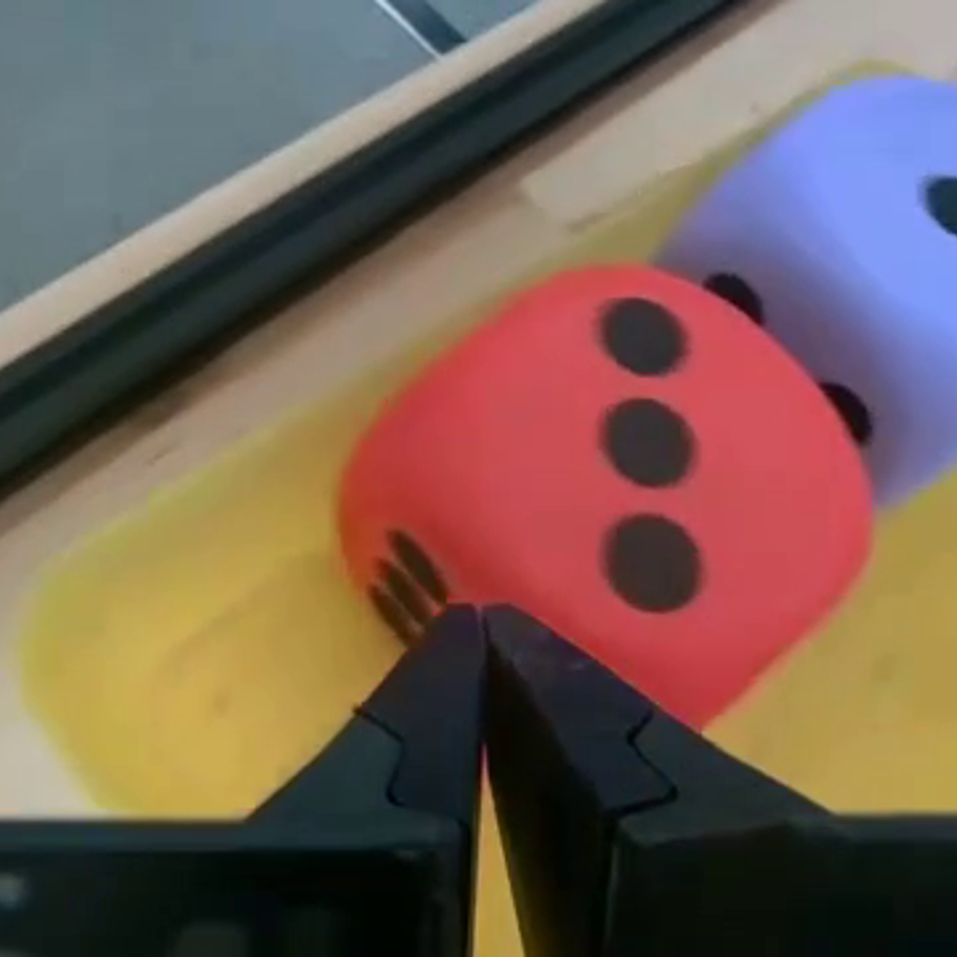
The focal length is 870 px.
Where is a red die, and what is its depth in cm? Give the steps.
Location: (607, 479)
Opposite edges: (456, 347), (758, 672)
Span in pixels = √((758 - 456)² + (672 - 347)²) = 444 px
Physical span ≈ 7.3 cm
Distance from the camera = focal length × physical span / span in pixels = 870 × 7.3 / 444 = 14.3 cm
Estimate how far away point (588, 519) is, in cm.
13.8
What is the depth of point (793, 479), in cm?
14.7
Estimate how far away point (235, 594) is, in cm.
20.9
